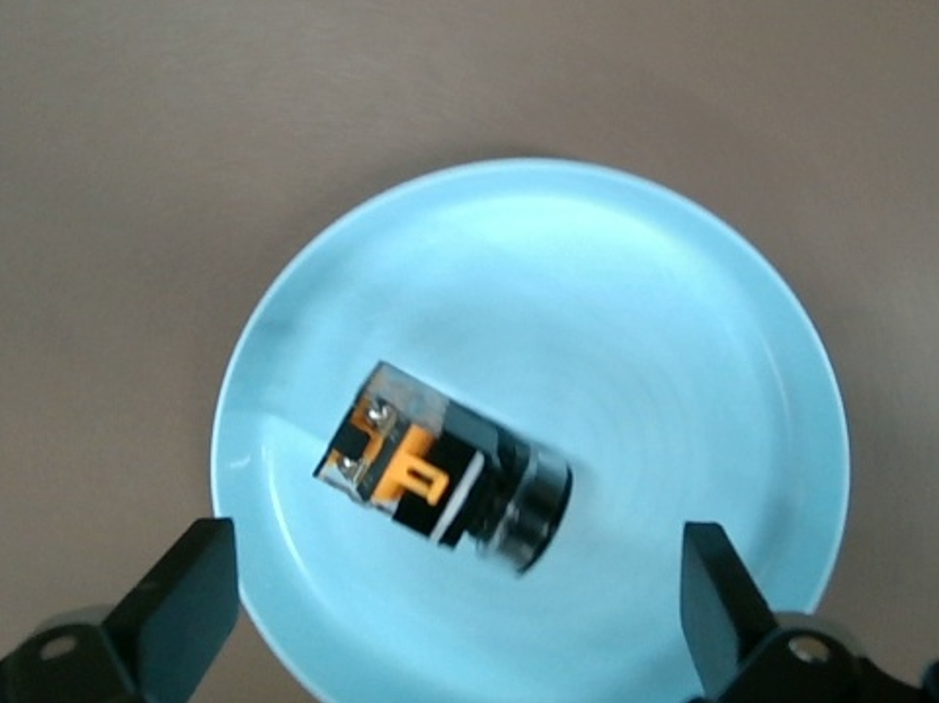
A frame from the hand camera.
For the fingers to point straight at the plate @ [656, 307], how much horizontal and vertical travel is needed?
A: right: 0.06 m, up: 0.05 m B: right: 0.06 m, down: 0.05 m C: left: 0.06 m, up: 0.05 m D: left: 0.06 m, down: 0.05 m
A
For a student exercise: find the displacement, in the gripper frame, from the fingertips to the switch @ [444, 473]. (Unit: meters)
Left: 0.01 m, up: 0.01 m, forward: 0.04 m
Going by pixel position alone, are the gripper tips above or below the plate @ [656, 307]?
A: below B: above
A
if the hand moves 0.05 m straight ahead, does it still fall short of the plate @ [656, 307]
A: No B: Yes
B
